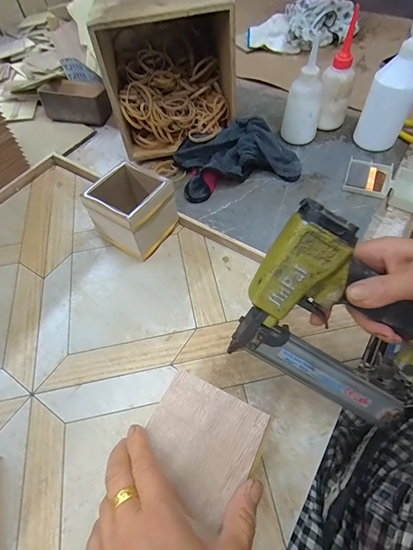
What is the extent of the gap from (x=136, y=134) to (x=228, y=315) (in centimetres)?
38.0

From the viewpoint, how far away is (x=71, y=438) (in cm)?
32.7

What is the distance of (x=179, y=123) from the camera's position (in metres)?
0.533

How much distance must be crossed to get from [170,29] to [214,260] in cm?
40.5

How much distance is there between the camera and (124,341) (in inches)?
15.09

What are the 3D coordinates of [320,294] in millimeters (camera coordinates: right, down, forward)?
(96, 16, 259)

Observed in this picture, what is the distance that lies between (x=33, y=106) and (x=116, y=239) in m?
0.466

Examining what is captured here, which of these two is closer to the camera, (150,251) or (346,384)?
(346,384)

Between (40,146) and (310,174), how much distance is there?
1.703 feet

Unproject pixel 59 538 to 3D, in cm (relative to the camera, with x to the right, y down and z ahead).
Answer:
(-13.5, 24.3, 28.3)

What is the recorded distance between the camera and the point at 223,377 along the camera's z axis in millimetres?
355

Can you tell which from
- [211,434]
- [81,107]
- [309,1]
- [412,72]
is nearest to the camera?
[211,434]

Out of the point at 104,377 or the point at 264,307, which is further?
the point at 104,377

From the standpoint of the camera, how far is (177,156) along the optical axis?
1.766 ft

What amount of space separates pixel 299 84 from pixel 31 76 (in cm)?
64.0

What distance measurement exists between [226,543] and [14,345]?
0.332 meters

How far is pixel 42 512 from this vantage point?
0.967 ft

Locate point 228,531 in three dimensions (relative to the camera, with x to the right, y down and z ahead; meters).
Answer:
(0.014, 0.160, 0.191)

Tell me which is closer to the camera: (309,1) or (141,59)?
(141,59)

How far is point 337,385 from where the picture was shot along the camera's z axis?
0.943ft

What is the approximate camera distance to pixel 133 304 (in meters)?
0.409

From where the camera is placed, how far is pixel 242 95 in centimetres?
66.0

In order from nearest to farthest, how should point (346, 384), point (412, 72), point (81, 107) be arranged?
1. point (346, 384)
2. point (412, 72)
3. point (81, 107)
